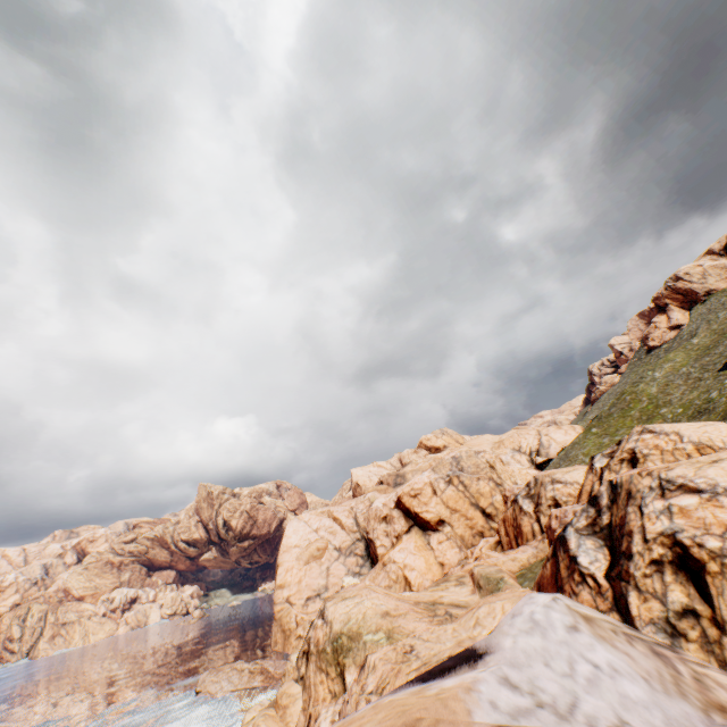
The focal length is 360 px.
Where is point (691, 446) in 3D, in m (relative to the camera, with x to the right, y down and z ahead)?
(21.21, 5.40, 23.53)

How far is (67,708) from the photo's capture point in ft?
173

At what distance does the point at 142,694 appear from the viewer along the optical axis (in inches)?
1987

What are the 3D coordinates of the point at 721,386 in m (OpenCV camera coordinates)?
(50.90, 3.31, 51.62)

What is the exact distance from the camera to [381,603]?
2722 centimetres

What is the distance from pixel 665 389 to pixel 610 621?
252ft

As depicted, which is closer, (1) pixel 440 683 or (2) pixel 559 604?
(1) pixel 440 683

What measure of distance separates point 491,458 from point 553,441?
61.5 feet

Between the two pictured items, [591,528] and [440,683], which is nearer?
[440,683]

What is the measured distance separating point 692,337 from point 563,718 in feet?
337

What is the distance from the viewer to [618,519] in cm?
1570

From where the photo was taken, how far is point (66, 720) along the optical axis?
47.2m

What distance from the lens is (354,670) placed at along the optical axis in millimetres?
22703

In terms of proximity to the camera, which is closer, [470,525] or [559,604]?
[559,604]

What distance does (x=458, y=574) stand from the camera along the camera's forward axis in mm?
35781

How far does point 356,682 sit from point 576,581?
38.1 feet

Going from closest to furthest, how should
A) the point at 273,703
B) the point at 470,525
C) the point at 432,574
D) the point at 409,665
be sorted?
the point at 409,665
the point at 273,703
the point at 432,574
the point at 470,525

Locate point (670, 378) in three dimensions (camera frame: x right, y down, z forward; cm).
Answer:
(5579, 278, 6600)

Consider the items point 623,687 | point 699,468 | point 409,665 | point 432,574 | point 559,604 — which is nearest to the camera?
point 623,687

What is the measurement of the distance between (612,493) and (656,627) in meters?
6.19

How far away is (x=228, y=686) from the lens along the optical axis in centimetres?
4425

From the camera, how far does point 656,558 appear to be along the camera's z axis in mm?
12898

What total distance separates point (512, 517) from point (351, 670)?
1184 inches
